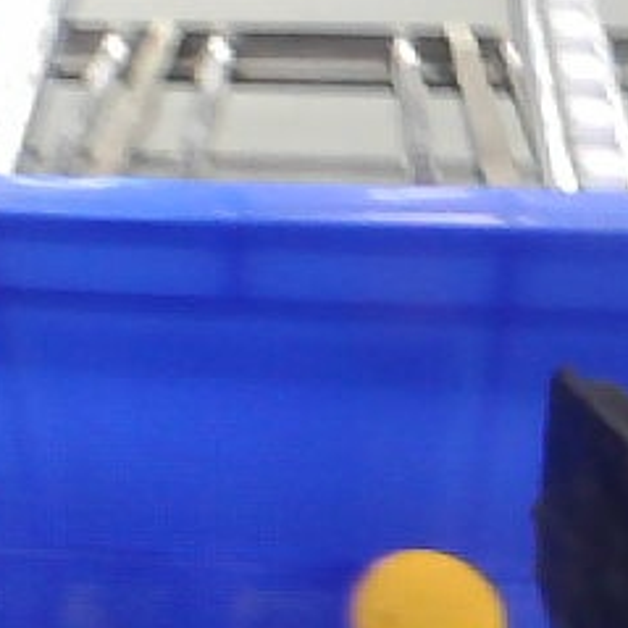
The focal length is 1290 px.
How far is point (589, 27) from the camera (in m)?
0.68
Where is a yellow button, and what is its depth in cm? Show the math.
Pixel: (426, 621)
Opposite edges: (350, 625), (505, 625)
Span in the image = 505 - 350 = 155 px
Actual span ≈ 3.9 cm
Distance from the camera = focal length * actual span / span in the image = 1290 * 3.9 / 155 = 32.5 cm
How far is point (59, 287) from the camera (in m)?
0.35
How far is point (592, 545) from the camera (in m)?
0.10
